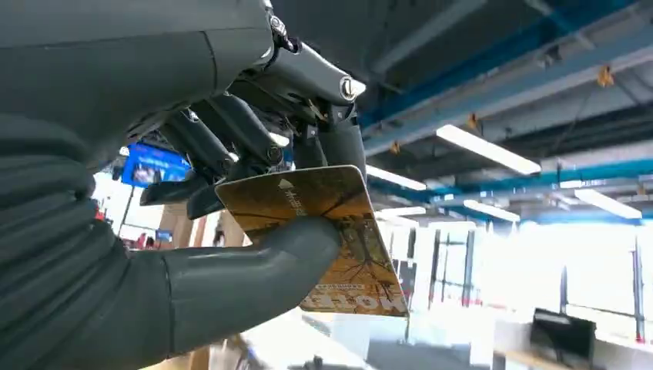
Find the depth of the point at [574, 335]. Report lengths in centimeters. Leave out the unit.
216.7
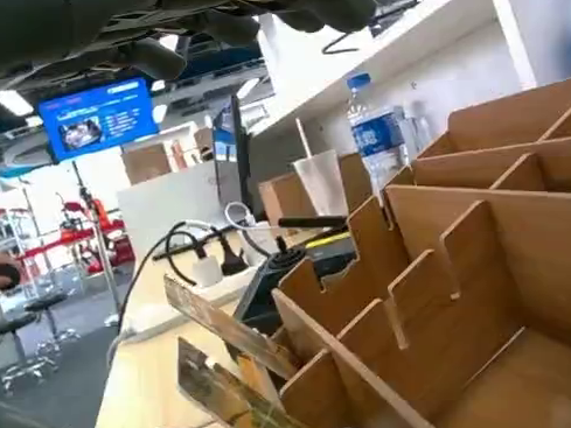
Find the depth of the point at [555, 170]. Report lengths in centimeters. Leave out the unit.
18.1
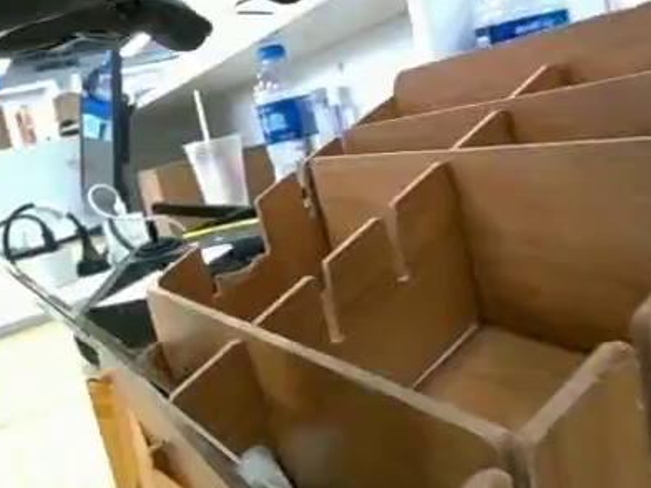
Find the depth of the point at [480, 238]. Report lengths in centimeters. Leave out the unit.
19.8
